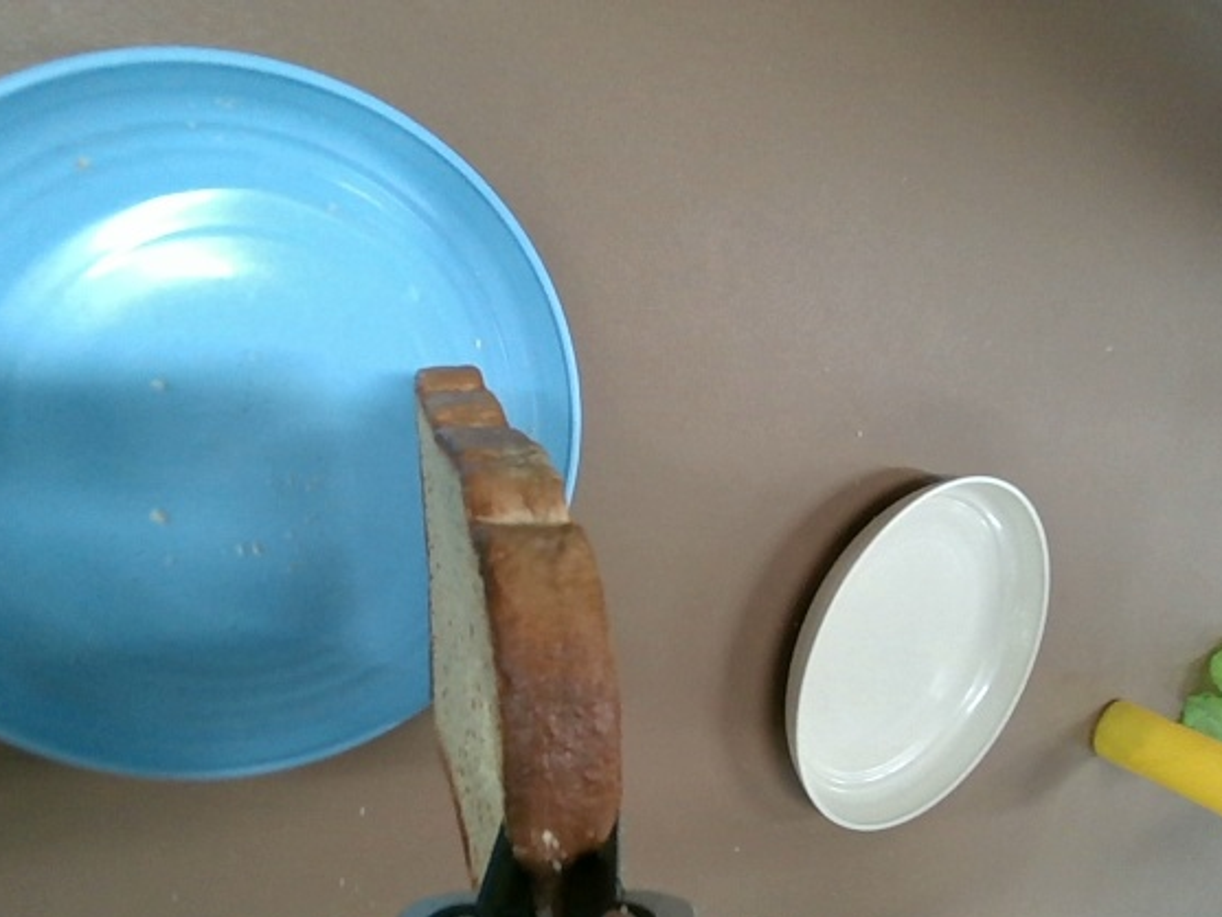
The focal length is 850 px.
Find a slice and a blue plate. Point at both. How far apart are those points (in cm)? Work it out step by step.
Slice: at (523, 637), depth ≈ 12.4 cm
Blue plate: at (170, 420), depth ≈ 23.5 cm
Offset across the image ≈ 12.0 cm
Depth offset = 23.5 − 12.4 = 11.1 cm
Straight-line distance = √(offset across the image² + depth offset²) = √(12.0² + 11.1²) = 16.3 cm
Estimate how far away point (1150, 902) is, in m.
0.842
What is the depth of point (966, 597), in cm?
48.3
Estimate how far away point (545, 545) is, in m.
0.131
